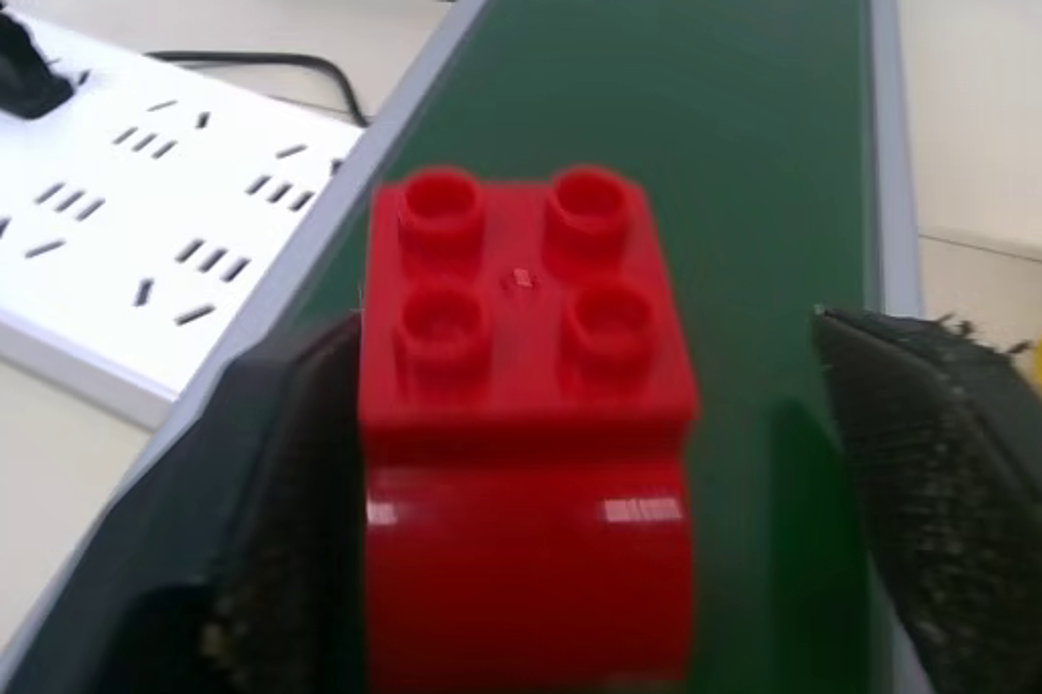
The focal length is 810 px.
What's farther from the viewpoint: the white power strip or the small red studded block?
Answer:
That would be the white power strip.
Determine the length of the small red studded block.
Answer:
Best guess, 5.5 cm.
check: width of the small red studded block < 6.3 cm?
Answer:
yes
